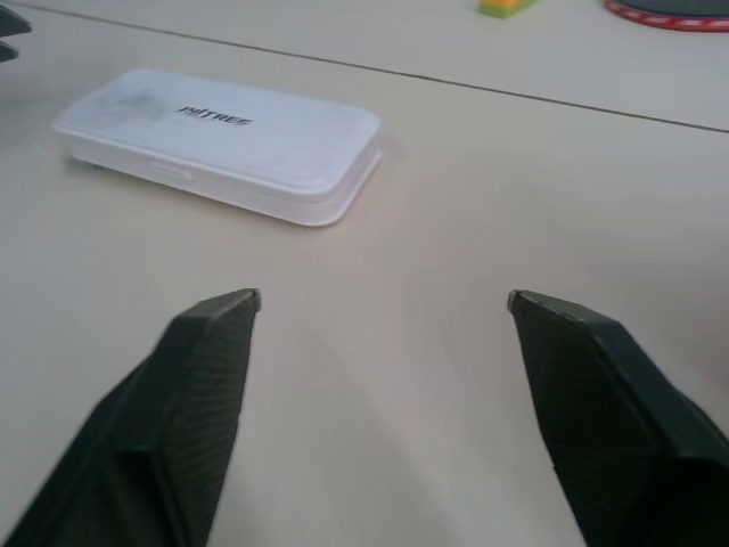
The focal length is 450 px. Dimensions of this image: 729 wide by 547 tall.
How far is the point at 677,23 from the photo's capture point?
38.0 centimetres

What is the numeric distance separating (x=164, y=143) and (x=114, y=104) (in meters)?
0.06

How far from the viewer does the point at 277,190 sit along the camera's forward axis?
0.705ft

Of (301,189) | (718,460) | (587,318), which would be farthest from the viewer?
(301,189)

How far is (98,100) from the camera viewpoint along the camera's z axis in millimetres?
265

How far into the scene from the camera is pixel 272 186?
0.702 feet

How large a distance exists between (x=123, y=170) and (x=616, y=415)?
0.851 feet

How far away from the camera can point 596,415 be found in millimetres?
66

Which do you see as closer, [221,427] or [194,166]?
[221,427]

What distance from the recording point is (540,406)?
0.08 m

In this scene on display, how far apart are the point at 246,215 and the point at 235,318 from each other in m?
0.17

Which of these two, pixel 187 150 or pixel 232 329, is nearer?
pixel 232 329

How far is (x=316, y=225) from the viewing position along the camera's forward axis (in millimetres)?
226

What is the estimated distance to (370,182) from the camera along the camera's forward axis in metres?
0.26

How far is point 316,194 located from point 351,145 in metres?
0.04

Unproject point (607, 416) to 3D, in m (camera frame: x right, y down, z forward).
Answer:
(0.035, 0.020, 0.063)

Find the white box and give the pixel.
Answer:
[223,143]

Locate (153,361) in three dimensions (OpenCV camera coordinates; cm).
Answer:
(-2.9, 1.3, 6.4)
